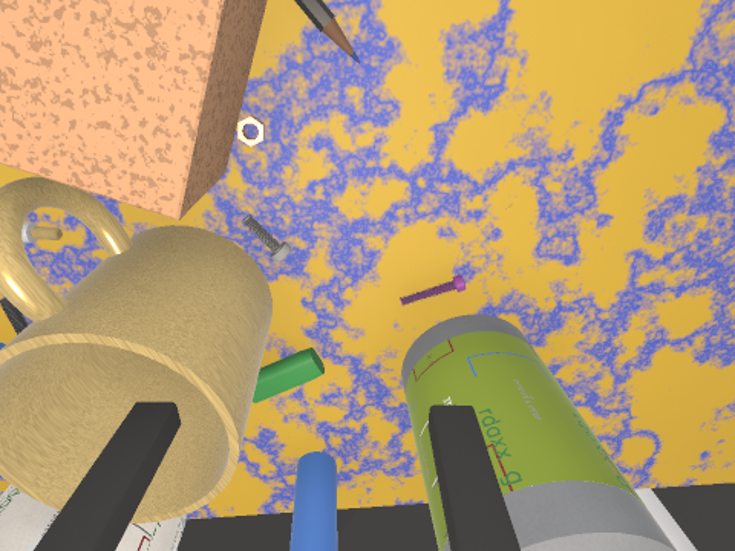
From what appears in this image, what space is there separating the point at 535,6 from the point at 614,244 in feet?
0.356

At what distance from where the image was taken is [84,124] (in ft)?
0.345

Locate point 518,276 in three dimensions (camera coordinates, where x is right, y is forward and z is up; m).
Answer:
(0.071, 0.206, 0.000)

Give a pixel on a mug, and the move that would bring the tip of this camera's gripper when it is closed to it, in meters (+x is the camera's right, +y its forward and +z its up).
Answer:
(91, 387), offset (-0.096, 0.048, -0.007)

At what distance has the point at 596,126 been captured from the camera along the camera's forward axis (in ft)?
0.581

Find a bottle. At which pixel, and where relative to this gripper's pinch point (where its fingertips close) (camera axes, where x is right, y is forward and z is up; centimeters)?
[524, 441], offset (7.1, 2.2, -1.5)

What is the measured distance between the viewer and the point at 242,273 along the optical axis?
0.574 ft

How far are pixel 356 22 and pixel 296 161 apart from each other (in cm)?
5.5

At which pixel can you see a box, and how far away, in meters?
(66,86), 0.101 meters

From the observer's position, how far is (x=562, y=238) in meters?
0.199

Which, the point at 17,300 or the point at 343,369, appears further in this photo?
the point at 343,369

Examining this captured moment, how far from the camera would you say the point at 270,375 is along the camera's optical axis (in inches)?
8.25

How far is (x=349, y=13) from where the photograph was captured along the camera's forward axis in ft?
0.498

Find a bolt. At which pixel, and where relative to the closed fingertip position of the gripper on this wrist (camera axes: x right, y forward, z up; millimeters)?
(268, 239), offset (-24, 59, 56)

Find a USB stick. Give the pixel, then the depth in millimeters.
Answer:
[288,374], 209 millimeters

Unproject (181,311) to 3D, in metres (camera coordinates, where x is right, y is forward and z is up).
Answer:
(-0.059, 0.130, -0.011)

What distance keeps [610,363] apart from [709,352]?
0.172 ft

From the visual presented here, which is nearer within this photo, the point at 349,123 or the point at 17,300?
the point at 17,300

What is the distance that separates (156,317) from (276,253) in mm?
67

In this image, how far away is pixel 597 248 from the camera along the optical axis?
202 millimetres

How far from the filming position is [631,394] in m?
0.246

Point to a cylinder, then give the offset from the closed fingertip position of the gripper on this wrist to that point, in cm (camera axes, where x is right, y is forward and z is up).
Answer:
[314, 504], offset (-0.9, 9.8, -7.9)
